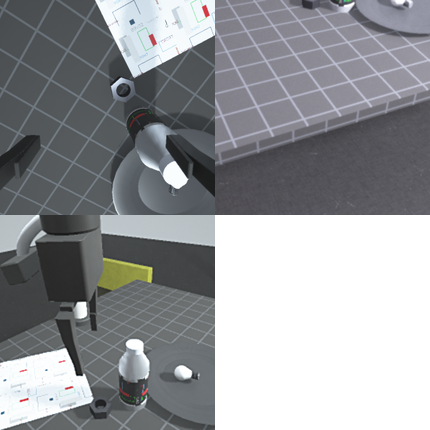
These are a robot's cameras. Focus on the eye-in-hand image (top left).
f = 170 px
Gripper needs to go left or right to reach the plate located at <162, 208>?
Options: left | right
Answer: right
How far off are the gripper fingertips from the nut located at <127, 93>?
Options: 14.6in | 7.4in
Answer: 7.4in
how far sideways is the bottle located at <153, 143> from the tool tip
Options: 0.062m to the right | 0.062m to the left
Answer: 0.062m to the right
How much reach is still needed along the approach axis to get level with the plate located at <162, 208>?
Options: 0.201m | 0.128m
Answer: 0.201m
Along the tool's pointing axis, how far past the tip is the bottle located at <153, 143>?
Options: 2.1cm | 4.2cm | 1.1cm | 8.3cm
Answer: 8.3cm
